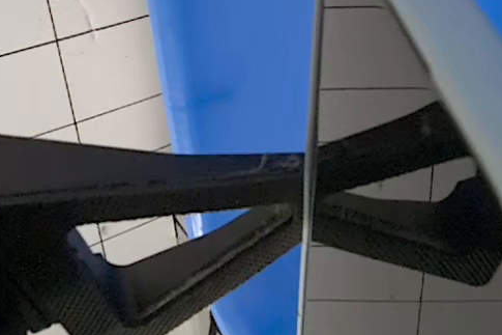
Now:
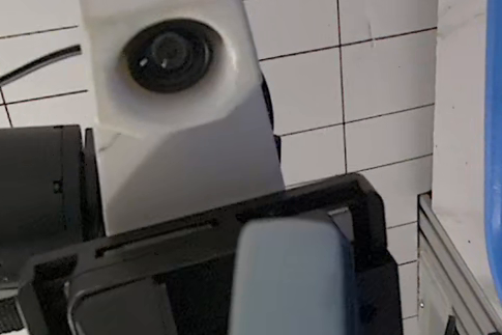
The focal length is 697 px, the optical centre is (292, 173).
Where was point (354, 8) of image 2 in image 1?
out of view
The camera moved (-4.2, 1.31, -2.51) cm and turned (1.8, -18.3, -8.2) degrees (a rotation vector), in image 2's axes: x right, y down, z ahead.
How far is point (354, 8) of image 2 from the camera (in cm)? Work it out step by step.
Match in image 1: out of view, so can't triangulate
Depth by eye ≈ 71.4 cm
